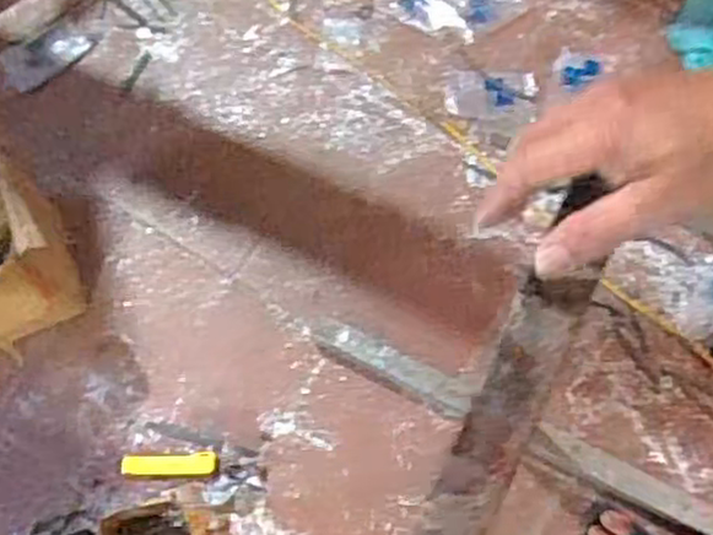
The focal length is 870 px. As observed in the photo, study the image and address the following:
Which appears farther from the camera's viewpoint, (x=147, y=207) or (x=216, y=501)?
(x=147, y=207)

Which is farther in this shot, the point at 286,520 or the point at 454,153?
the point at 454,153

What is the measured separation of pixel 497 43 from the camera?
151.7 cm

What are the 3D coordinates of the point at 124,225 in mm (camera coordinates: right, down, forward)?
(-392, -72, 1462)

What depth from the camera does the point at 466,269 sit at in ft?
4.497

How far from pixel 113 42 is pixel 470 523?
1.357 metres

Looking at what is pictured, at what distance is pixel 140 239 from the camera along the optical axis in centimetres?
145.1

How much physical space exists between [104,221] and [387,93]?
1.735ft

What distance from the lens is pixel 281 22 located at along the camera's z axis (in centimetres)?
157.6

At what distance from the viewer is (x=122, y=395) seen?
1.362 meters

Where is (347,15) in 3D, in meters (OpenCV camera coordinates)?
(-0.016, -0.457, 1.574)

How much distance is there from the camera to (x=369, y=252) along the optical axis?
1411 mm

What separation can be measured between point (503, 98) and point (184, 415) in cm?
73.9

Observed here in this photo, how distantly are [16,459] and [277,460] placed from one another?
16.05 inches

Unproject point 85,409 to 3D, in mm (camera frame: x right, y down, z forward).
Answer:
(-426, 223, 1358)

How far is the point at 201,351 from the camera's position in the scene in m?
1.380

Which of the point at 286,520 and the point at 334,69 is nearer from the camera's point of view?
the point at 286,520

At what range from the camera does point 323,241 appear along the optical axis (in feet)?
4.683

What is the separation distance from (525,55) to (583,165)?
1.143 meters

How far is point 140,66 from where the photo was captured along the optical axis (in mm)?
1554

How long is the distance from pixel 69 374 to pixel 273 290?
0.353m
